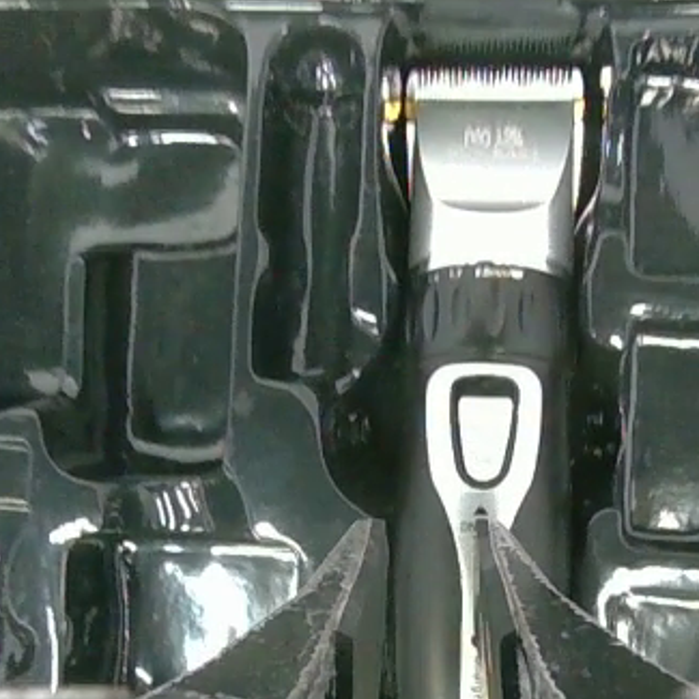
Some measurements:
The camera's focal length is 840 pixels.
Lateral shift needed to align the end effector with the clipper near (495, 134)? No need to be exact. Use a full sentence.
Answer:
Taken left-right from the claw, the clipper near (495, 134) is located 15mm right.
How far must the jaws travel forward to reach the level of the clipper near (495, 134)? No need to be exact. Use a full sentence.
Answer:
Along the tool axis, the clipper near (495, 134) sits beyond the tool tip by 94mm.
